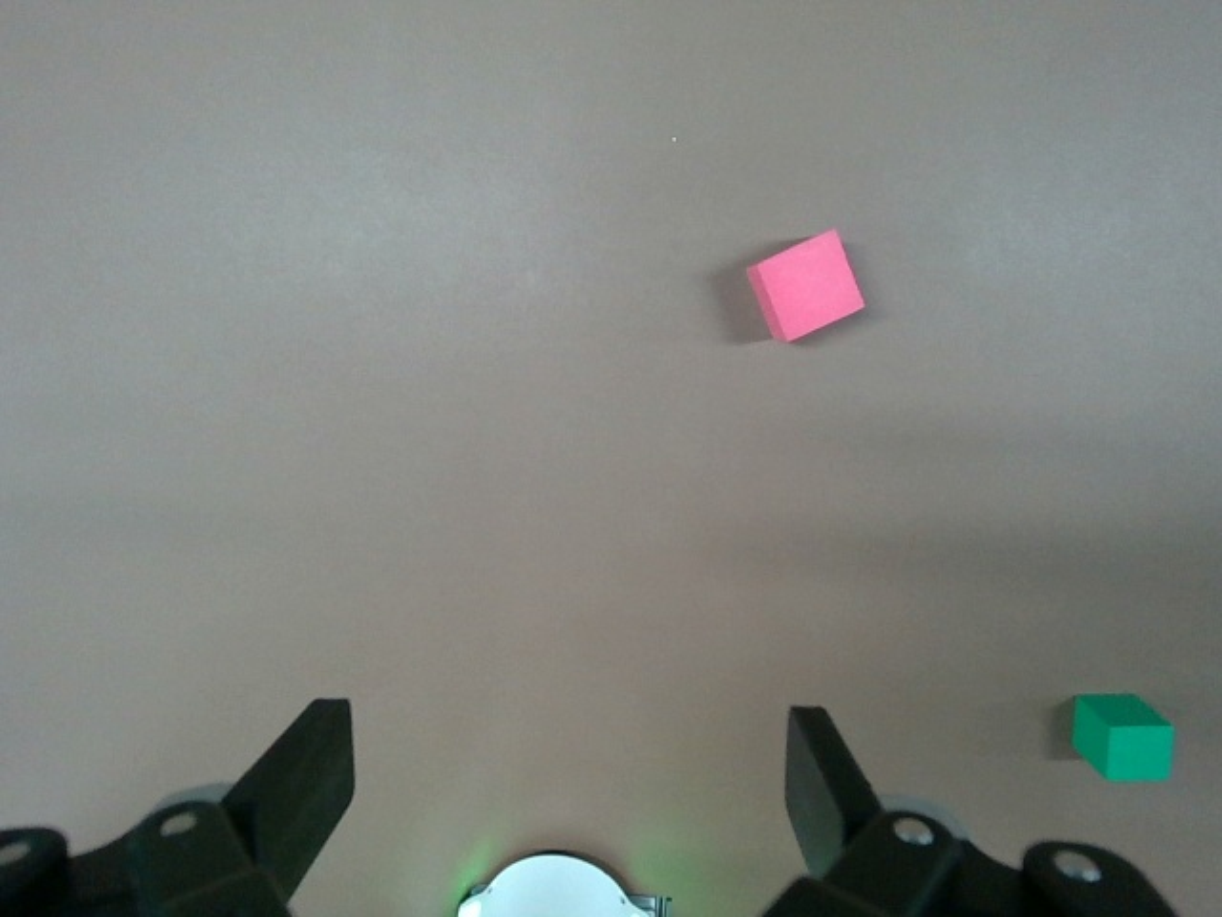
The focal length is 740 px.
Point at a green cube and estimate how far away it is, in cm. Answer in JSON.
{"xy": [1121, 734], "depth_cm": 58.7}
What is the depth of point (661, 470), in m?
0.61
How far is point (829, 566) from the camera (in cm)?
62.2
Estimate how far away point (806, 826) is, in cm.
13.1
